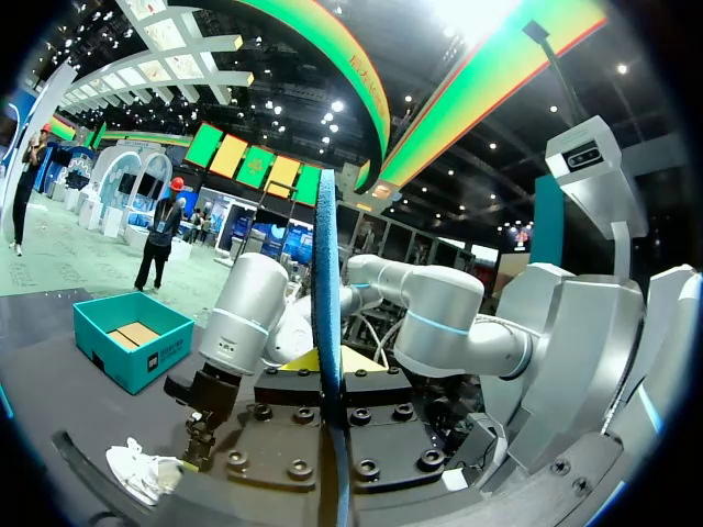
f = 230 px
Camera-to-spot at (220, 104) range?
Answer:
Roughly 490cm.
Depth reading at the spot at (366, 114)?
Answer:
Roughly 422cm.
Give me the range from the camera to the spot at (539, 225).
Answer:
Roughly 191cm.
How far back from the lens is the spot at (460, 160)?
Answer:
Roughly 507cm.
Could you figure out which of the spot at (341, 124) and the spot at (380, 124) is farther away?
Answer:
The spot at (341, 124).
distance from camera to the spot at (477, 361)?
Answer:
Roughly 33cm.
